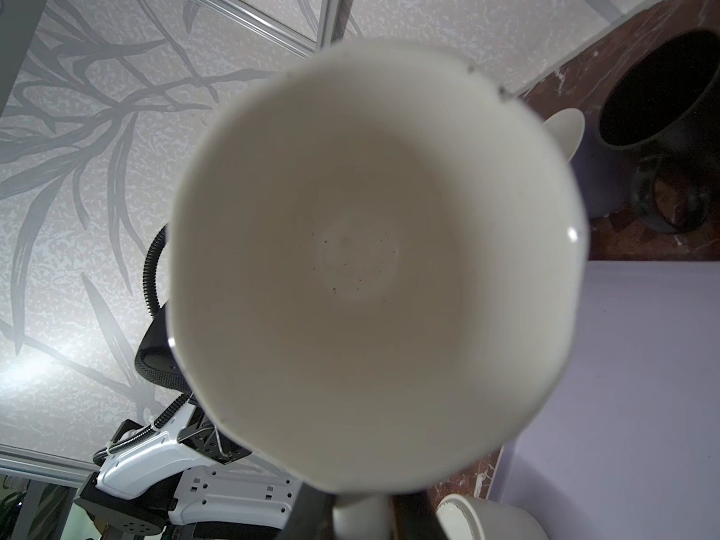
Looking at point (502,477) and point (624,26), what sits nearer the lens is point (502,477).
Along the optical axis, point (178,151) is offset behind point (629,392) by 43.6 cm.
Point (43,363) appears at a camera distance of 65.4 cm.
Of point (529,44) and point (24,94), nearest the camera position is point (529,44).
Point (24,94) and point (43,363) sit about 52.7 cm from each other.
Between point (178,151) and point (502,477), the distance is 82.1 cm.
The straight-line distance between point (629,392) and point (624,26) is 43.4 cm.
